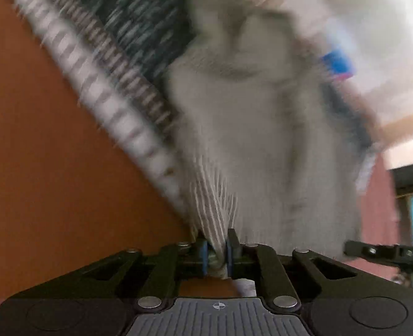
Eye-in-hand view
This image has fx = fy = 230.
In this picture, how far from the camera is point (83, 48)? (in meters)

0.171 m.

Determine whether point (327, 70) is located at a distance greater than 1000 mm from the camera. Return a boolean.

False

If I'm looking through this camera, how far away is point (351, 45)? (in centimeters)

49.3 cm.

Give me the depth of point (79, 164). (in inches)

6.0 in.

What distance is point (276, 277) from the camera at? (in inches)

2.7 in.

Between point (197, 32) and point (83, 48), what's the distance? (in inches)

5.7 in.

